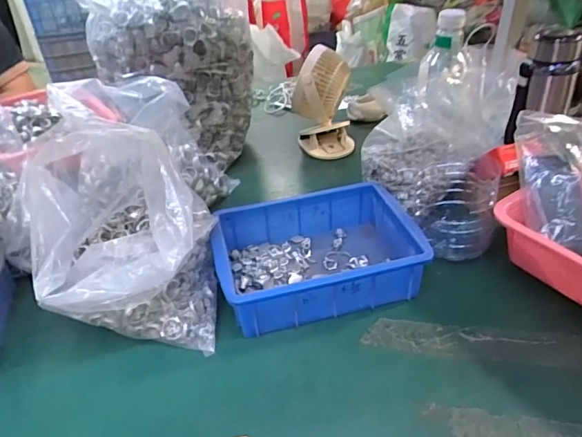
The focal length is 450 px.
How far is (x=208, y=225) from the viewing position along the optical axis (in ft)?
1.780

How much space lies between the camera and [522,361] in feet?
1.534

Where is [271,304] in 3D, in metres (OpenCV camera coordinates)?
(-0.021, 0.094, 0.490)

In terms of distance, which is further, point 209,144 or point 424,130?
point 209,144

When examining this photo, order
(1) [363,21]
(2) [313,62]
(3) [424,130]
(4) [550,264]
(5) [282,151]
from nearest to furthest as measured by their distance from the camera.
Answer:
(4) [550,264], (3) [424,130], (2) [313,62], (5) [282,151], (1) [363,21]

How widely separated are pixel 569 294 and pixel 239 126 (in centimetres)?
59.4

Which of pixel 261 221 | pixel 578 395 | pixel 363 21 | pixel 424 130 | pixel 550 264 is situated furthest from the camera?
pixel 363 21

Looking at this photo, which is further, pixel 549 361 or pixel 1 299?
pixel 1 299

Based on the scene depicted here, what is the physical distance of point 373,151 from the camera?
0.660 m

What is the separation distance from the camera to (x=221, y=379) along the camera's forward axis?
1.533 ft

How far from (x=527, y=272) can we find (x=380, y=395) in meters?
0.258

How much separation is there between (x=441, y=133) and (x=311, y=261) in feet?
0.946

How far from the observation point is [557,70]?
59.2 cm

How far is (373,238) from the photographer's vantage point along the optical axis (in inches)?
24.41

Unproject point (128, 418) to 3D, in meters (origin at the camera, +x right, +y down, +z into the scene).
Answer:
(-0.162, 0.199, 0.444)

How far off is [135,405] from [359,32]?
6.831 feet

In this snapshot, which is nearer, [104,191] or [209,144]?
[104,191]

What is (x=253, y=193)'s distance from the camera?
2.576 ft

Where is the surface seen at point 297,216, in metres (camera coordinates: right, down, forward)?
(0.009, -0.002, 0.626)

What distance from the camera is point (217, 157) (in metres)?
0.807

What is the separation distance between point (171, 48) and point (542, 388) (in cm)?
69.2

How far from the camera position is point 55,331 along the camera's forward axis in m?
0.544

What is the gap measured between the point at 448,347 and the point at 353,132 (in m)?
0.580
